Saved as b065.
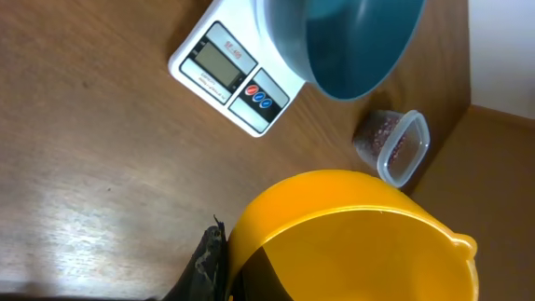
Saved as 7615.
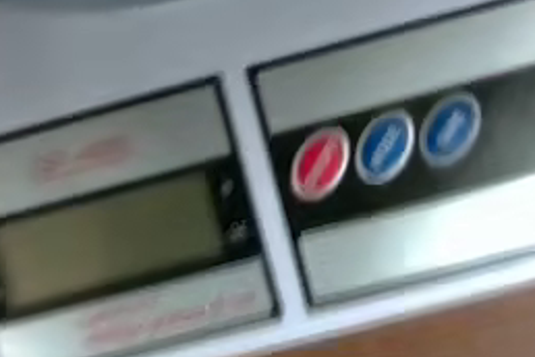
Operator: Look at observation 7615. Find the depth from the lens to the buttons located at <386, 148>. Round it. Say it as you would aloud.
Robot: fifteen centimetres
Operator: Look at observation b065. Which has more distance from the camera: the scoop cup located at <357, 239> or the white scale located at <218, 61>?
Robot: the white scale
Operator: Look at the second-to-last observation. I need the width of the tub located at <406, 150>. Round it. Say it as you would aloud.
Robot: eleven centimetres
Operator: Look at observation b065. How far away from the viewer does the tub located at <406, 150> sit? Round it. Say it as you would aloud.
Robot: fifty-nine centimetres
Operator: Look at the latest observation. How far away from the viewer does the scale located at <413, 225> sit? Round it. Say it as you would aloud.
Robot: fifteen centimetres
